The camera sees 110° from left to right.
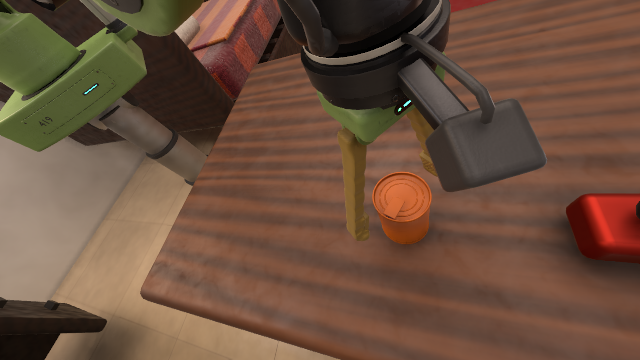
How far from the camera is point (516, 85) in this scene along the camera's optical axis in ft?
1.20

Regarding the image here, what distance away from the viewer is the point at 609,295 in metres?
0.22

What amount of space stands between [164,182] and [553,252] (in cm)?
239.4

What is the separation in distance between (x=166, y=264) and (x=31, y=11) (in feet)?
4.21

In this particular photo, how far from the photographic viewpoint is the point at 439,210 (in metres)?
0.31

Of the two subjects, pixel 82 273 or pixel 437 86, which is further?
pixel 82 273

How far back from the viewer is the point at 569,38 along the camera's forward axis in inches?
14.75

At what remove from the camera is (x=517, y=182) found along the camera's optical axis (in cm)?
29.3

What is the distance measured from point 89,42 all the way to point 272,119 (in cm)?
66.3

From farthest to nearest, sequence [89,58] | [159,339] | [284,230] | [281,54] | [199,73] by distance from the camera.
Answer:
[281,54] > [159,339] > [199,73] > [89,58] > [284,230]

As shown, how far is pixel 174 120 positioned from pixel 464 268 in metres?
1.59

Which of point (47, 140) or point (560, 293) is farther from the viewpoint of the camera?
point (47, 140)

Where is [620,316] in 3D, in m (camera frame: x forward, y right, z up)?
(0.207, 0.275, -0.125)

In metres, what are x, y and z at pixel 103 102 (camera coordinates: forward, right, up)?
(0.624, -0.596, 0.213)

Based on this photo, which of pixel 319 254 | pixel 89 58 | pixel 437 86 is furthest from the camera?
pixel 89 58

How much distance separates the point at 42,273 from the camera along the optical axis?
1698mm

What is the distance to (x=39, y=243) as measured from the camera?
5.537ft

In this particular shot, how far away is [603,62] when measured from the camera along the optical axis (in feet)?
1.09

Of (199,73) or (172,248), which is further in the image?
(199,73)

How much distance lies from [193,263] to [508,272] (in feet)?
1.53

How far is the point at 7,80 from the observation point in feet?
1.77

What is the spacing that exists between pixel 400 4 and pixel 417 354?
0.31 m

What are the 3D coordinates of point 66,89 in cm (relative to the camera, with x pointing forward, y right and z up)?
(57.0, -63.8, 22.8)
